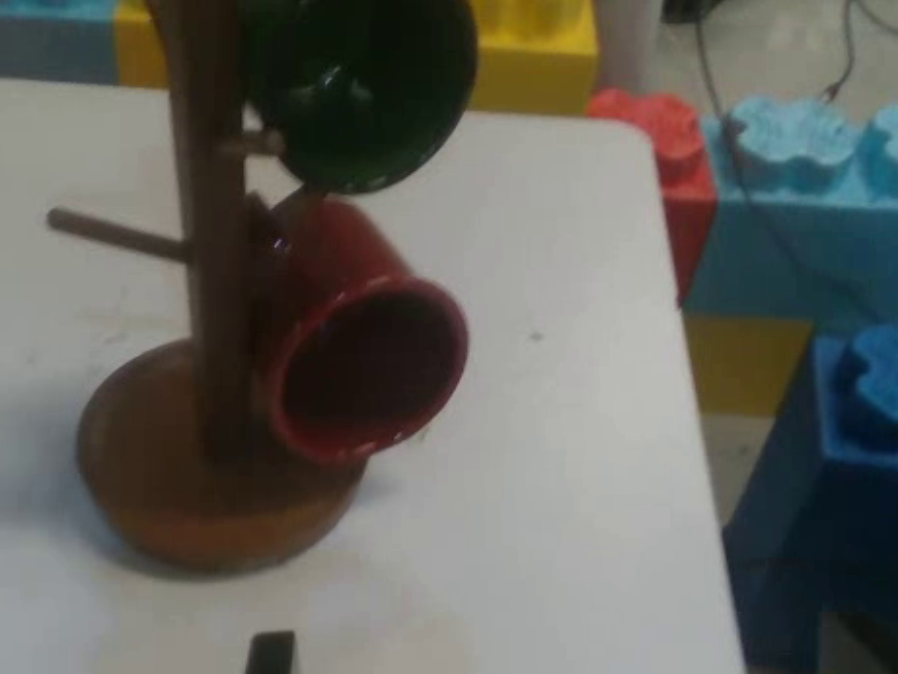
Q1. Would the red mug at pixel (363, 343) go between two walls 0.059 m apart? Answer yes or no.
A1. no

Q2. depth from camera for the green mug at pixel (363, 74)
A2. 0.486 m

